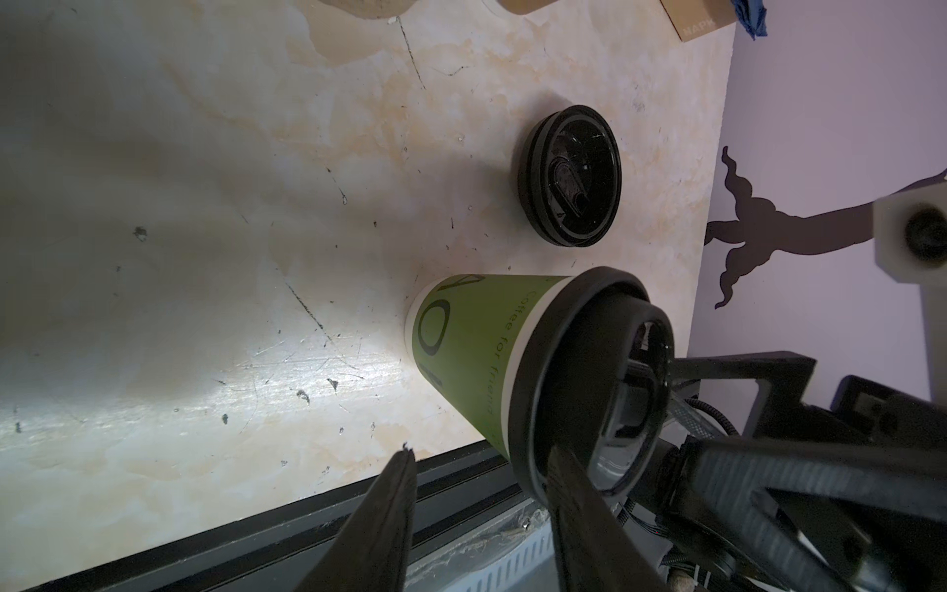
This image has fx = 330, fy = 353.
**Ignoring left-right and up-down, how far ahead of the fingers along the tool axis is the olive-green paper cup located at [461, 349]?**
about 5.3 centimetres

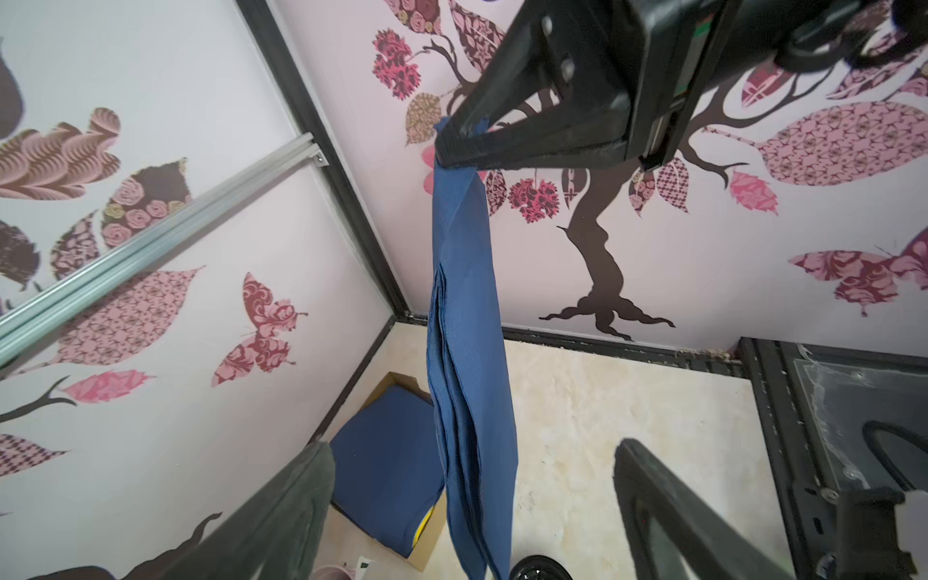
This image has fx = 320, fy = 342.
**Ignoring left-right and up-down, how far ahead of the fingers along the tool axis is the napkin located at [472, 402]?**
about 4.6 centimetres

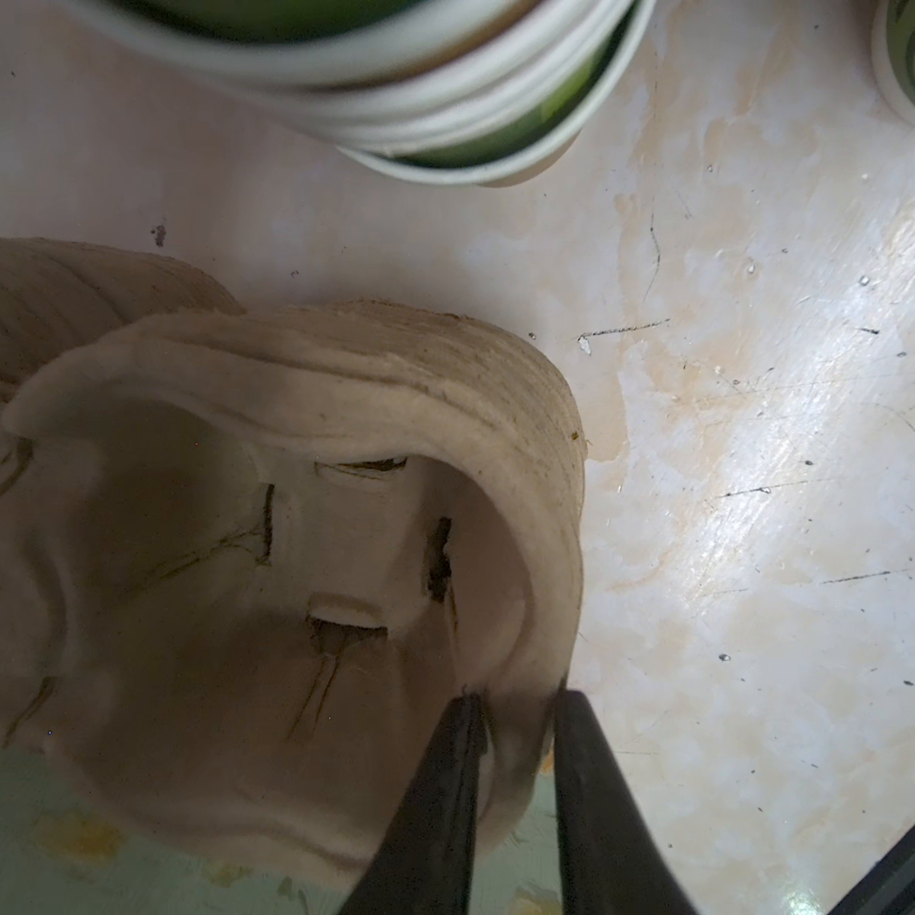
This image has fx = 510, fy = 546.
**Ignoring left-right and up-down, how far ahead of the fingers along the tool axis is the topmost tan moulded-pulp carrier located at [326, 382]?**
about 1.1 centimetres

